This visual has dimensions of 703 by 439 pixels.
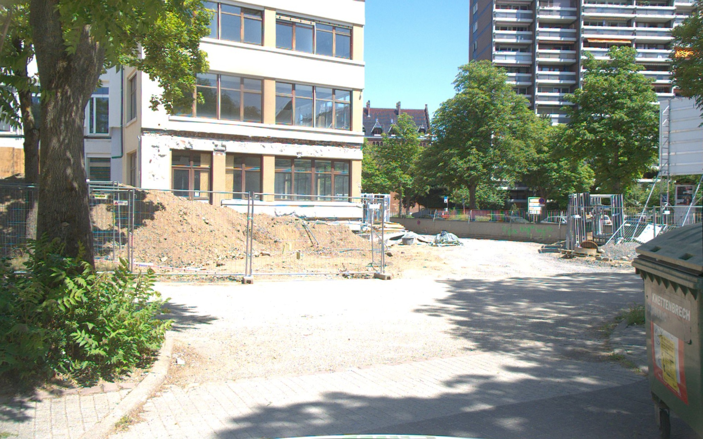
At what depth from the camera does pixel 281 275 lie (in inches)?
586

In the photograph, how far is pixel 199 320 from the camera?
881 cm

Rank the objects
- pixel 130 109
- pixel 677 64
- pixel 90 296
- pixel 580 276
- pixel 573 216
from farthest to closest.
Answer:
1. pixel 130 109
2. pixel 573 216
3. pixel 580 276
4. pixel 677 64
5. pixel 90 296

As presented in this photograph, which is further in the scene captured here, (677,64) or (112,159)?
(112,159)

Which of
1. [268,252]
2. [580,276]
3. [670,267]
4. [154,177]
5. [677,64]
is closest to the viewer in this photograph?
[670,267]

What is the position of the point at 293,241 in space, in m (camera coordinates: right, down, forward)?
(-2.50, 0.94, 23.25)

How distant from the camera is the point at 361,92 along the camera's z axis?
37.2 m

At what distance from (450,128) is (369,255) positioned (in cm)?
2566

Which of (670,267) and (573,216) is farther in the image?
(573,216)

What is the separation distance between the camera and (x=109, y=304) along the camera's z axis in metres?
5.49

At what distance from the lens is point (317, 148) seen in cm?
3564

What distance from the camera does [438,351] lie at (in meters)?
7.00

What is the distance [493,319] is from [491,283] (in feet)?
16.9

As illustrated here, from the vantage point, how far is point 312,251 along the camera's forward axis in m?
22.5

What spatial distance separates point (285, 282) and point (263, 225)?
1003cm

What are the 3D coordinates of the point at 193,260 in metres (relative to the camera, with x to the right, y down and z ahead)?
(-4.87, 1.26, 17.55)

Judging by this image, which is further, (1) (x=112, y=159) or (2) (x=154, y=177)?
(1) (x=112, y=159)

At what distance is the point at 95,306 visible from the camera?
5.34 meters

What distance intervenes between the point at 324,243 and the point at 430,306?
1355cm

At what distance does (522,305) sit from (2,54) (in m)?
8.70

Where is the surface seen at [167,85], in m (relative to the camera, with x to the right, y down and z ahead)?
(-5.36, -3.52, 16.72)

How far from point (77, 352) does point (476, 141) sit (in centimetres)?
4245

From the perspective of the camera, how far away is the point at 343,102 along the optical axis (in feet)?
121
